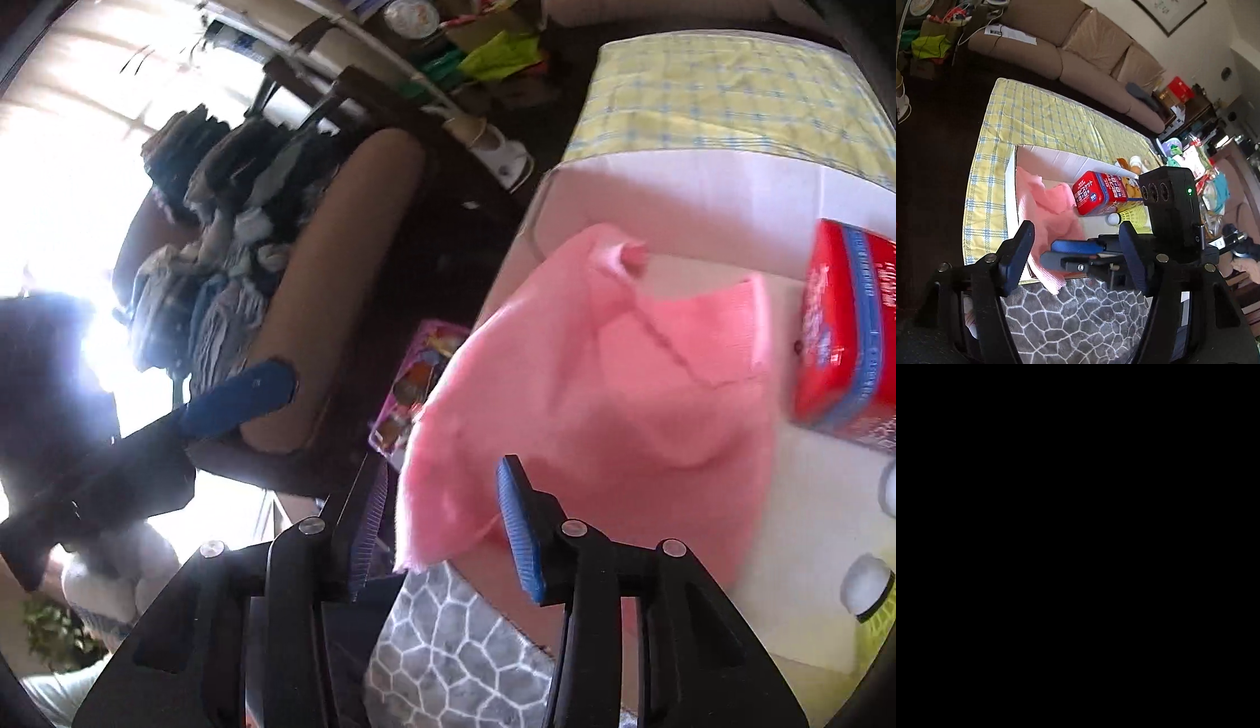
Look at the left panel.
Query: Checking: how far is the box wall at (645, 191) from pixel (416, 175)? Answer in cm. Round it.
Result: 61 cm
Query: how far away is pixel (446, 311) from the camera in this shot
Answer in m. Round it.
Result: 0.82 m
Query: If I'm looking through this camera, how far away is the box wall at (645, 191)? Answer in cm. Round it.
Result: 14 cm
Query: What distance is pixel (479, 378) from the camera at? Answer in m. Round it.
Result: 0.13 m
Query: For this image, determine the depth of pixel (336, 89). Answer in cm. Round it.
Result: 50 cm
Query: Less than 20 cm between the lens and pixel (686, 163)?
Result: yes
